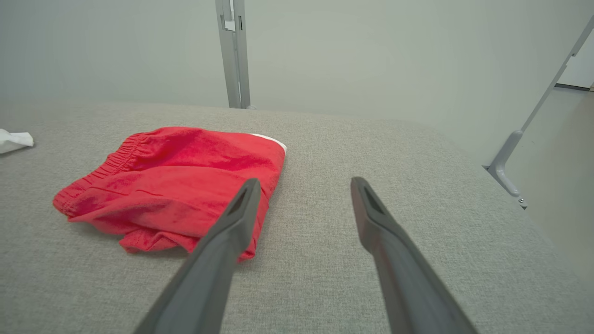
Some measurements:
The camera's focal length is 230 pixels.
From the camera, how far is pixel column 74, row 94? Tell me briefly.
Roughly 70.0 cm.
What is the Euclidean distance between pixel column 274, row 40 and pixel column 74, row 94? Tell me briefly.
About 66.7 cm, straight-line.
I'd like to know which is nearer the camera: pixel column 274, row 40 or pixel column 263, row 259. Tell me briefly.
That's pixel column 263, row 259.
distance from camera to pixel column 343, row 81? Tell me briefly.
About 69.1 cm.
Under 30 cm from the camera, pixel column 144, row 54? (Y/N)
N
